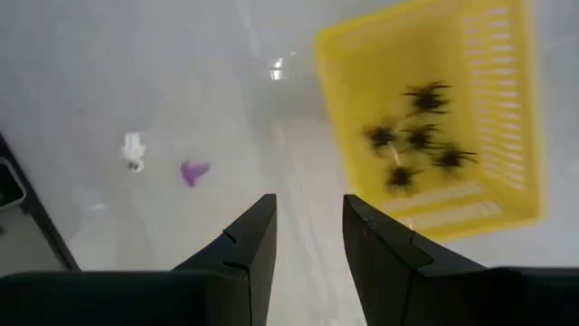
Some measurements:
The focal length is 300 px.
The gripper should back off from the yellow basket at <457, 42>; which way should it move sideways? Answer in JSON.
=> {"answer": "left"}
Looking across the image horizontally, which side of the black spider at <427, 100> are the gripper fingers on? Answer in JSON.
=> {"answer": "left"}
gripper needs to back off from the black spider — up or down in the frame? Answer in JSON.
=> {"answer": "down"}
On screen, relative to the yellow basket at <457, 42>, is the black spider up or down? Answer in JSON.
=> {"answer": "down"}
